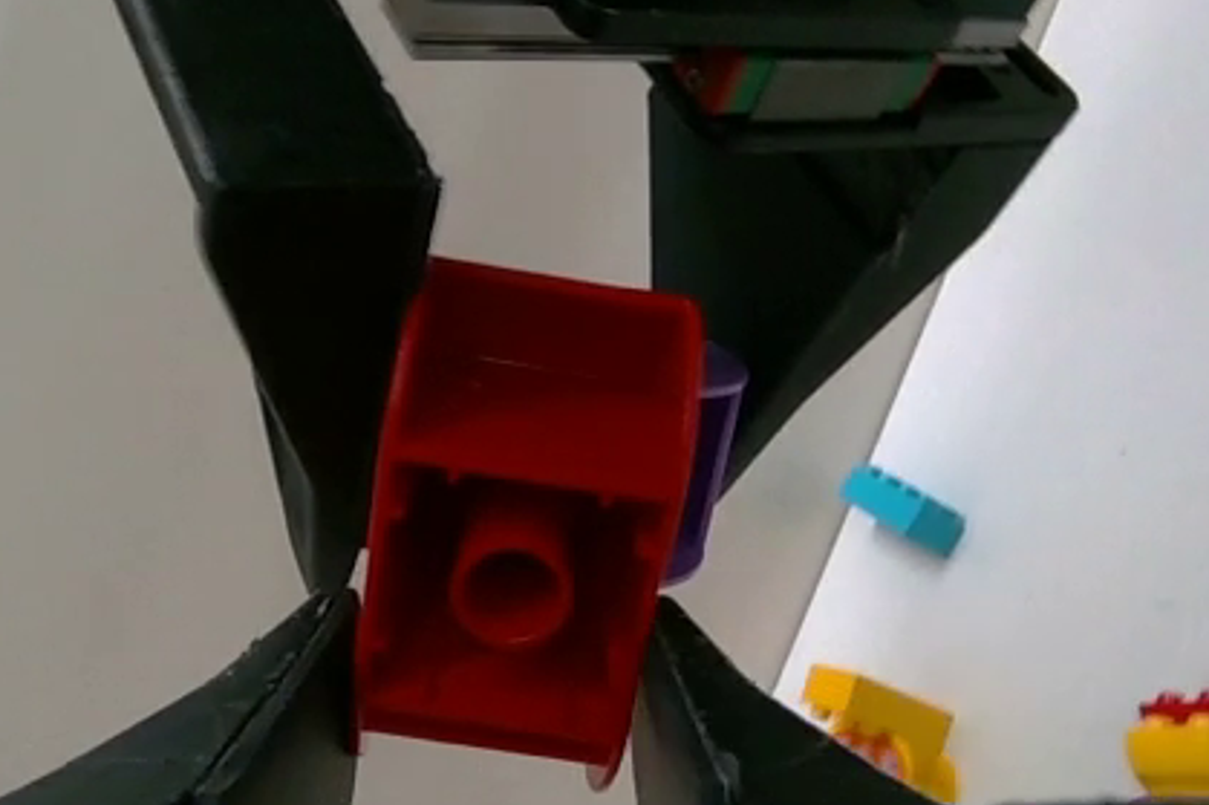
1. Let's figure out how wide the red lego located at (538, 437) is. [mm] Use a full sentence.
Side to side, the width of the red lego located at (538, 437) is about 32 millimetres.
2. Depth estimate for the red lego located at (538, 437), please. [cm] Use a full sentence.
The camera sees the red lego located at (538, 437) at a depth of 12 centimetres.
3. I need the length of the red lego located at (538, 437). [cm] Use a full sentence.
Tip to tip, the red lego located at (538, 437) measures about 5 centimetres.
